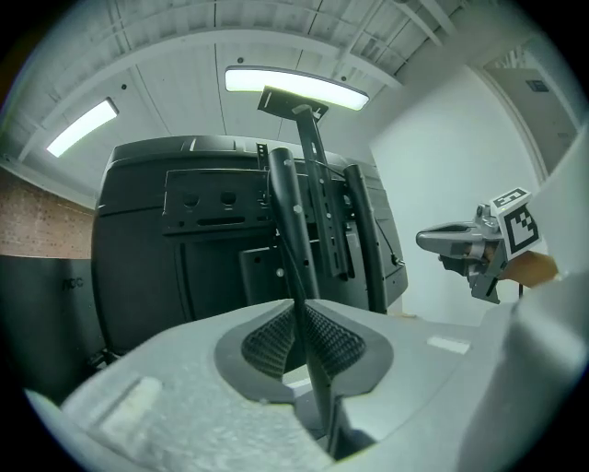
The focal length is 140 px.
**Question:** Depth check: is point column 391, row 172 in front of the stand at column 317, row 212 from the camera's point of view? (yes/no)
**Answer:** no

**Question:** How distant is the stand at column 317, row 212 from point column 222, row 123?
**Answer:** ~1865 millimeters

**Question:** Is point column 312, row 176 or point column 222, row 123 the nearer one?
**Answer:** point column 312, row 176

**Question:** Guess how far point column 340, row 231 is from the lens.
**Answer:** ~326 millimeters

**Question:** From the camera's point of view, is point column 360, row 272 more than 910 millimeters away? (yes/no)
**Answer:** no

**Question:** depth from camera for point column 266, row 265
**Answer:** ~290 millimeters

